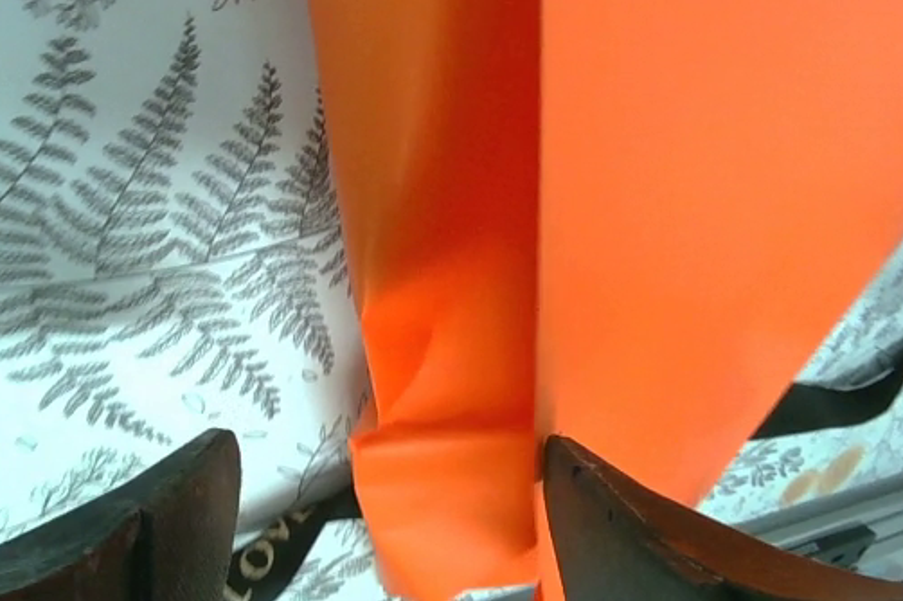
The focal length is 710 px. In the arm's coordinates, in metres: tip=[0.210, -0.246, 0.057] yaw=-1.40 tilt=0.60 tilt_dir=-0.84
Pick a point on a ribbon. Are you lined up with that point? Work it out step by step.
Ribbon: pixel (265, 555)
Going straight down, the gripper lands at: (295, 339)
Offset right in the image ≈ -0.018 m
Offset up in the image ≈ -0.069 m
Image right, in the arm's axes = (cos(yaw), sin(yaw)) = (cos(-1.40), sin(-1.40)) = (0.170, -0.985)
Image up, in the arm's axes = (-sin(yaw), cos(yaw)) = (0.985, 0.170)
Move = offset right × image right + offset up × image up = -0.018 × (0.170, -0.985) + (-0.069) × (0.985, 0.170) = (-0.071, 0.006) m
Target = tip + move = (0.210, -0.246) + (-0.071, 0.006) = (0.139, -0.240) m
Length of the move = √((-0.071)² + 0.006²) = 0.071 m
Lined up (within 0.02 m)? 0.071 ≥ 0.02, so no
